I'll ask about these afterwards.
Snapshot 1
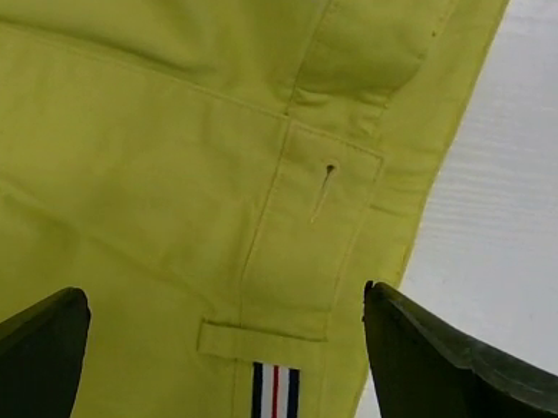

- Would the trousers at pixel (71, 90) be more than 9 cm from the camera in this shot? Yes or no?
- Yes
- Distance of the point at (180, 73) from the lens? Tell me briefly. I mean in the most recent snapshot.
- Looks like 20.8 cm.
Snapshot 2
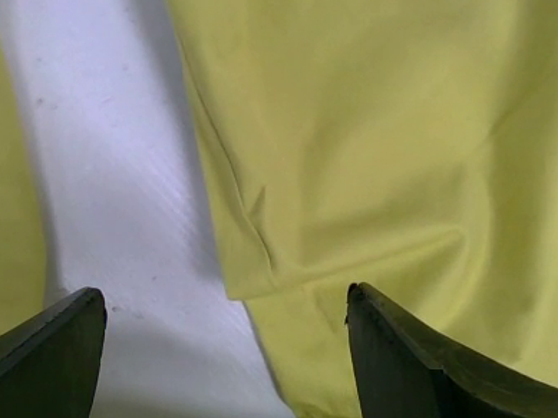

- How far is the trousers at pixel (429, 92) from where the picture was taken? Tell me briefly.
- It's roughly 26.8 cm from the lens.
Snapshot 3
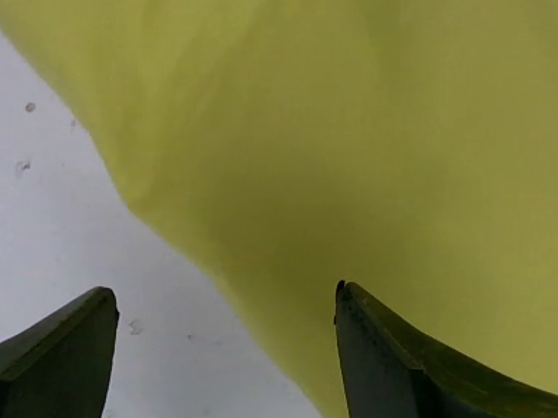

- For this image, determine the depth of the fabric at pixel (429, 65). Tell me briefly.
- 17.9 cm, roughly.
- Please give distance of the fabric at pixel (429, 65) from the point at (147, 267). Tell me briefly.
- Looks like 13.5 cm.
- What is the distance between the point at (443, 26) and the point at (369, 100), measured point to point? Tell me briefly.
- I get 3.1 cm.
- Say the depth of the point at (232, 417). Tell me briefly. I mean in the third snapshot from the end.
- Somewhere near 23.2 cm.
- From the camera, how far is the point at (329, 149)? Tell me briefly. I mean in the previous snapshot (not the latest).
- Maybe 26.4 cm.
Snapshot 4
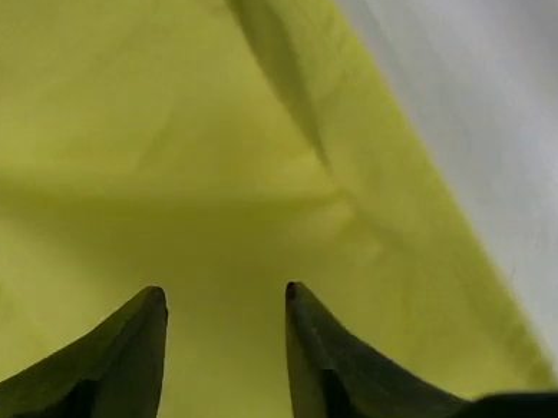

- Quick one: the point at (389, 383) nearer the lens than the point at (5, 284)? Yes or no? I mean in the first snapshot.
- Yes
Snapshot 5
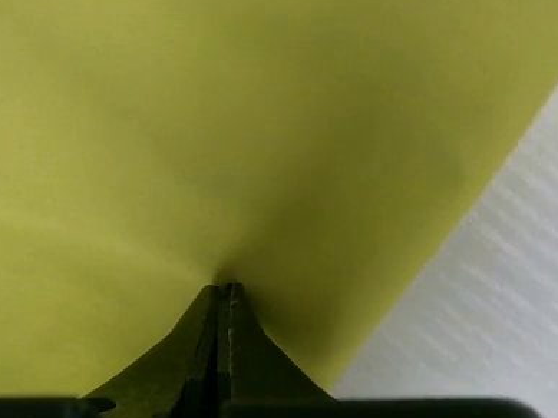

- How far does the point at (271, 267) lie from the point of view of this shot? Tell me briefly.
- Roughly 13.8 cm.
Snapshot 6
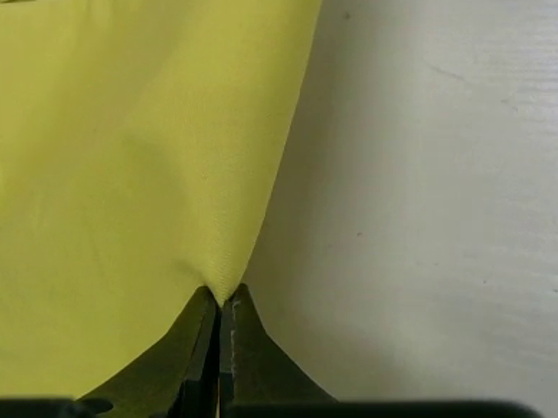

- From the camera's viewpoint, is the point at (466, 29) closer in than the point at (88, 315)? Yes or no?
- Yes
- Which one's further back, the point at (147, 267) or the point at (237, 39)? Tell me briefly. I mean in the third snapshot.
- The point at (147, 267) is further.
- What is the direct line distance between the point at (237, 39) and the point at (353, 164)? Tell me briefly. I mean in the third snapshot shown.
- 6.1 cm
